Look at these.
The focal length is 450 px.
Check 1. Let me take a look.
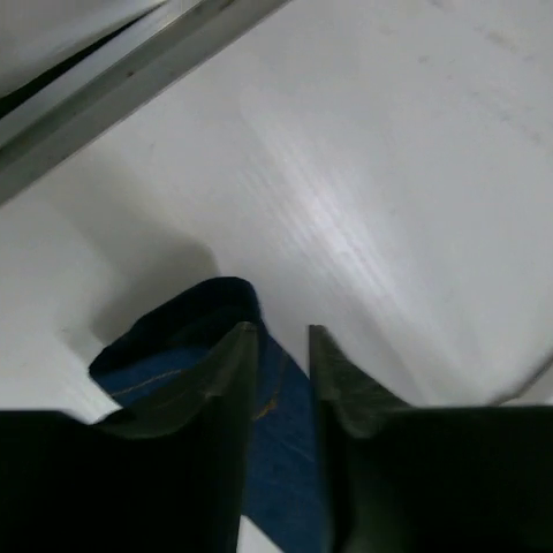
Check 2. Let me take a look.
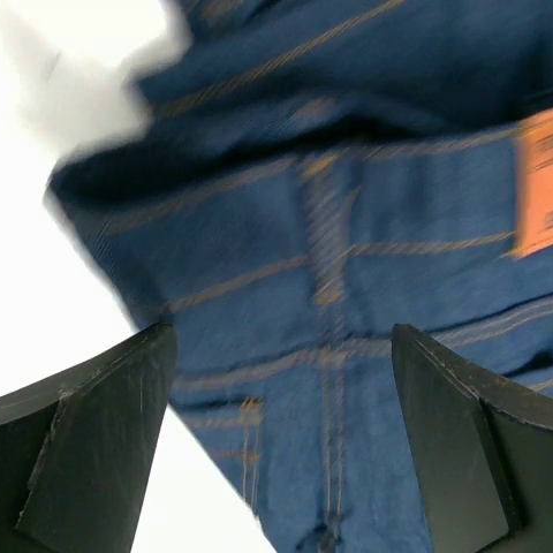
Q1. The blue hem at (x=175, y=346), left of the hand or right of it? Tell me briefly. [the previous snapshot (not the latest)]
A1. Left for the blue hem at (x=175, y=346).

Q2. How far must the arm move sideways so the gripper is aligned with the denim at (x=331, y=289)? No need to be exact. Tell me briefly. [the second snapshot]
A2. About 19 mm to the right, I think.

